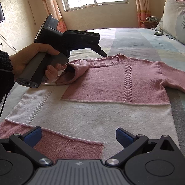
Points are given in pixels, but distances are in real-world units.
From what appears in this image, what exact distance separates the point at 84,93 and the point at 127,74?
0.15m

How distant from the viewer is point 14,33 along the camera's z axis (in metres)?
1.63

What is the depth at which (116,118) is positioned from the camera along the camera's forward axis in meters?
0.23

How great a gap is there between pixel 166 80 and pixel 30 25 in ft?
9.02

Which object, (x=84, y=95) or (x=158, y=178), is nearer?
(x=158, y=178)

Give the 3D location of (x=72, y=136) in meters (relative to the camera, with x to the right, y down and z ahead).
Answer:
(-0.036, 0.084, 0.206)

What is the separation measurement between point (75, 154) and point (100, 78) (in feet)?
0.77

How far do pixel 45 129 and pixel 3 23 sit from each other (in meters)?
2.27

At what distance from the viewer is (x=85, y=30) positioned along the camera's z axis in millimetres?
2339

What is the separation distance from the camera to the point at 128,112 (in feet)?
0.76

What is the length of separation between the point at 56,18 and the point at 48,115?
2.60 m

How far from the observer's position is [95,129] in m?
0.21

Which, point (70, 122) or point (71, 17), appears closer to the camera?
point (70, 122)

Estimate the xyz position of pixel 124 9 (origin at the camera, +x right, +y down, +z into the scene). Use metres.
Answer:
(0.701, -1.709, 1.862)

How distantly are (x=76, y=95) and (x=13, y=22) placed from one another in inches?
93.21

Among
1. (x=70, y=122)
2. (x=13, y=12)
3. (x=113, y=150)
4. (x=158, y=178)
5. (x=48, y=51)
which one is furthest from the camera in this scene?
(x=13, y=12)

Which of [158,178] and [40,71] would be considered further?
[40,71]

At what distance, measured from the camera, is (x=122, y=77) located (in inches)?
13.32

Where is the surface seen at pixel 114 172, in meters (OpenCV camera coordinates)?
(0.012, 0.038, 0.046)

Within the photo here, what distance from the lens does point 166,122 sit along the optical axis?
0.627ft

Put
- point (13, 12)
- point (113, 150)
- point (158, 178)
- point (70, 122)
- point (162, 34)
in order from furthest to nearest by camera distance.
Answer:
point (13, 12) > point (162, 34) > point (70, 122) > point (113, 150) > point (158, 178)

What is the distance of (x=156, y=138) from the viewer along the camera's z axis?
0.573 feet

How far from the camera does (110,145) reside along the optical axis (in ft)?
0.60
